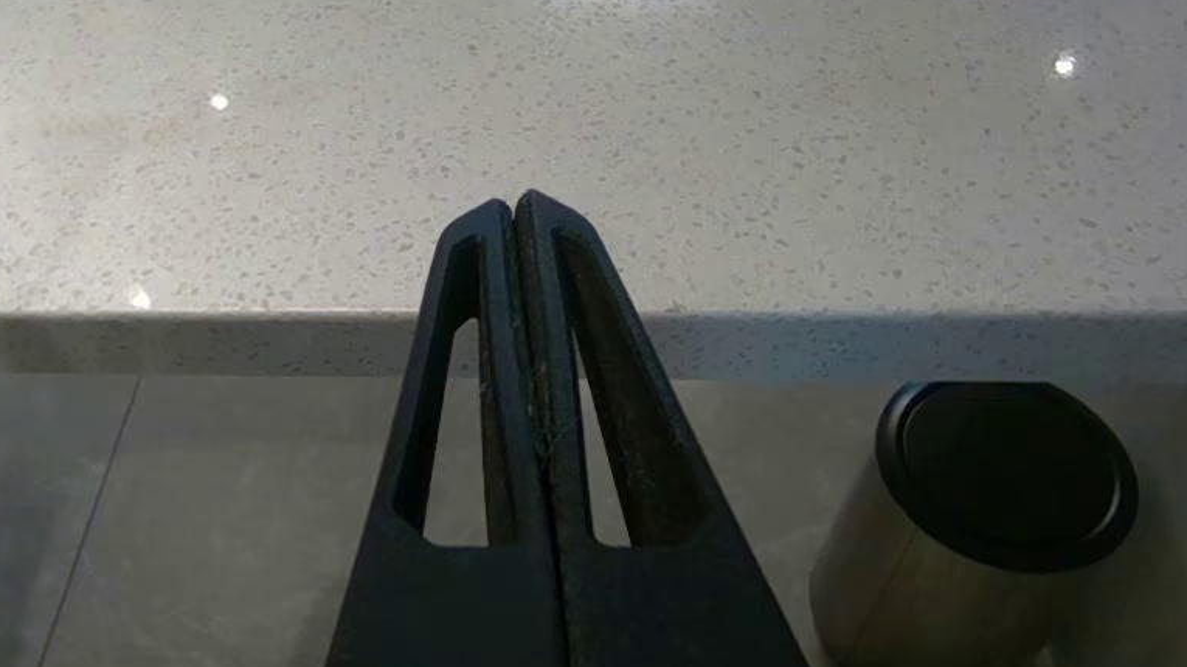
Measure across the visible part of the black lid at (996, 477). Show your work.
Actual span ≈ 20.1 cm
Endpoints: (883, 477), (1135, 477)
Apparent span = 1135 − 883 = 252 px
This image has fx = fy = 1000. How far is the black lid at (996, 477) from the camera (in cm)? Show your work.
Distance from the camera = focal length × actual span ÷ apparent span = 1000 × 20.1 ÷ 252 = 79.8 cm
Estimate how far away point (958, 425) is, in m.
0.857
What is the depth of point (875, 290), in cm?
32.1
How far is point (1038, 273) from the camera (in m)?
0.319
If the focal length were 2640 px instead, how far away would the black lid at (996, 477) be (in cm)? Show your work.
Distance from the camera = focal length × actual span ÷ apparent span = 2640 × 20.1 ÷ 252 = 210.6 cm
